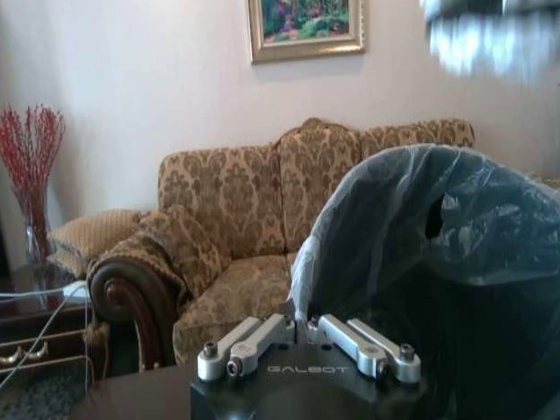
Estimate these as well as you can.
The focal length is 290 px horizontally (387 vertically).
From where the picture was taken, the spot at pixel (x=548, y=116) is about 2.24 metres away.
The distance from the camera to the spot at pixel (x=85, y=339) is 1.24 metres.
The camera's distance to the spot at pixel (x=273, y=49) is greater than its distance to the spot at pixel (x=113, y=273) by 0.83 metres.
